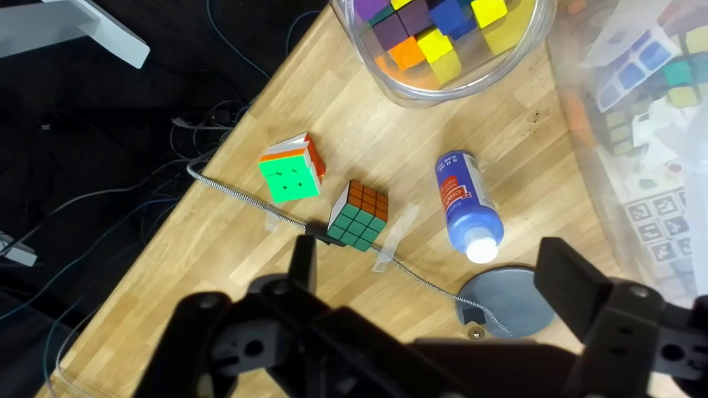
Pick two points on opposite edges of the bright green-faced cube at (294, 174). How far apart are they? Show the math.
Actual size ≈ 7.5 cm
Edge pixels: (281, 141), (305, 198)
Apparent size = √((305 - 281)² + (198 - 141)²) = 62 px
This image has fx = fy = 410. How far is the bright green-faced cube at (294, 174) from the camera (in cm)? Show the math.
Distance = focal length × actual size / apparent size = 410 × 7.5 / 62 = 49.6 cm
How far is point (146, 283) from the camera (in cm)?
64.9
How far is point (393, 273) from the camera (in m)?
0.597
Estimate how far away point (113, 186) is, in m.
1.409
